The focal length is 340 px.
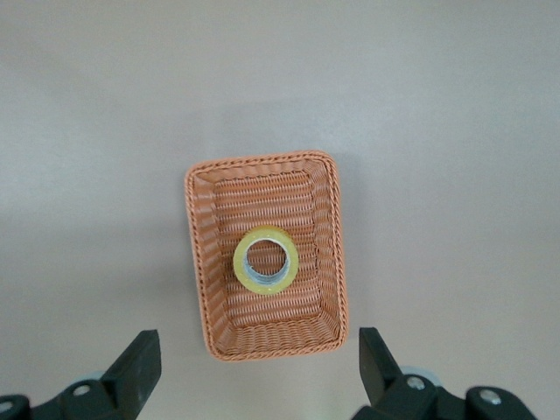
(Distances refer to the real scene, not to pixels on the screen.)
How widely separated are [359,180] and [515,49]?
0.347m

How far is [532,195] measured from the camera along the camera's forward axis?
606 millimetres

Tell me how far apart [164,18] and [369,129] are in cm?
39.3

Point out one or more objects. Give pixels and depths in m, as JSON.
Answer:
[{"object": "tape", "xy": [265, 260], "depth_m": 0.617}, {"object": "basket", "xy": [262, 349], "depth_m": 0.590}]

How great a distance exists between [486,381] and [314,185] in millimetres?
509

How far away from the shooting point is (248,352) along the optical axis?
589 millimetres

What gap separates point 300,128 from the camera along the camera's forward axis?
0.588 meters

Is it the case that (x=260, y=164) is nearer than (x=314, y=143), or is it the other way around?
(x=260, y=164)

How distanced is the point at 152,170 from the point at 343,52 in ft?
1.270

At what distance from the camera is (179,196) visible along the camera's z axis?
0.600 m

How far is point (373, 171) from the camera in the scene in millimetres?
599

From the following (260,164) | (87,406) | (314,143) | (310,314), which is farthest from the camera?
(310,314)

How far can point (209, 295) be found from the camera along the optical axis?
577 millimetres

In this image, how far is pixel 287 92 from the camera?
1.903 feet

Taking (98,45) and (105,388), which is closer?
(105,388)

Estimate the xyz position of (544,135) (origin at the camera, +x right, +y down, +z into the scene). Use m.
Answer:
(0.464, -0.135, 0.593)

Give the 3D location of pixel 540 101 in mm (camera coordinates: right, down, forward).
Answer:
(451, -193, 586)

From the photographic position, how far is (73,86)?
57.4 cm
